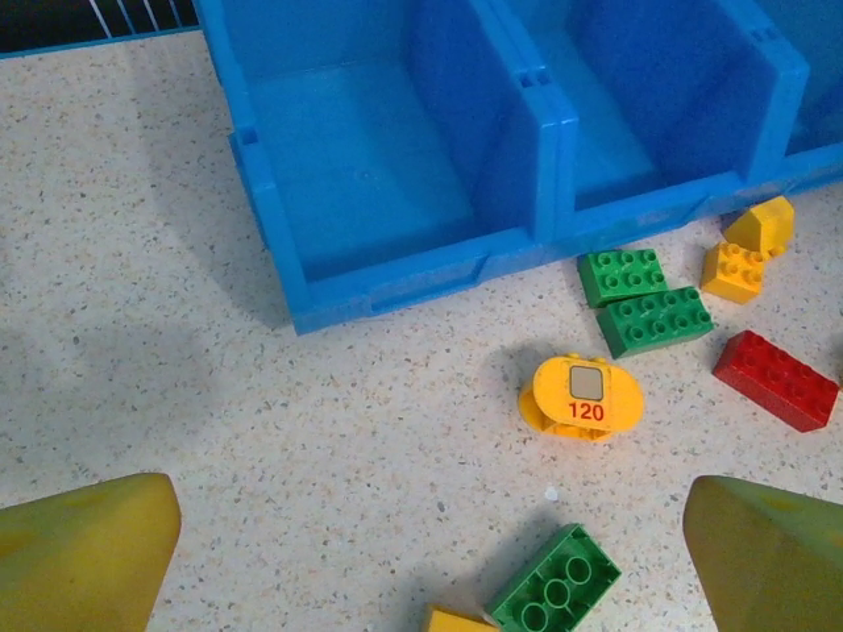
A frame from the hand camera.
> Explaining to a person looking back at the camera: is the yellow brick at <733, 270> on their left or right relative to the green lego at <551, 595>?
Left
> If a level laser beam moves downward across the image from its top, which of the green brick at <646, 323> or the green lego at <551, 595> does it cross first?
The green brick
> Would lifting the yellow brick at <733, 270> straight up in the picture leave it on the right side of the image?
Yes
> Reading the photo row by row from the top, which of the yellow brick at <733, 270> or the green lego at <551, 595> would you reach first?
The yellow brick
